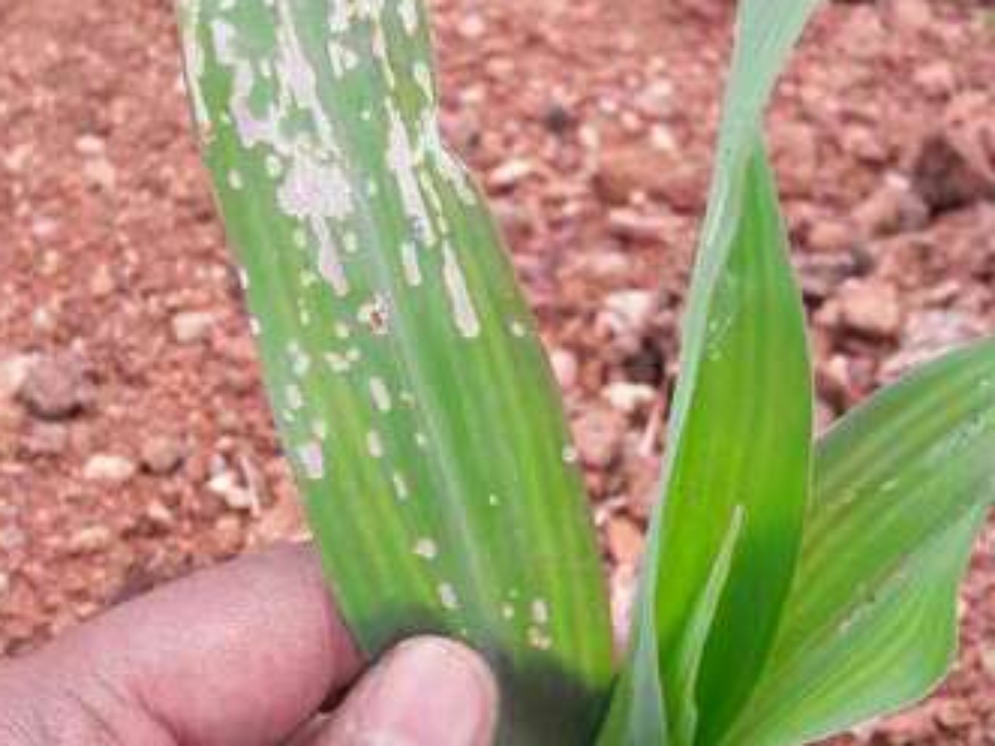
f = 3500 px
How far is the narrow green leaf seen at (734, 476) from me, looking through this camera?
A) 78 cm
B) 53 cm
B) 53 cm
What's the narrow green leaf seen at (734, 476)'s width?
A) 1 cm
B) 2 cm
B) 2 cm
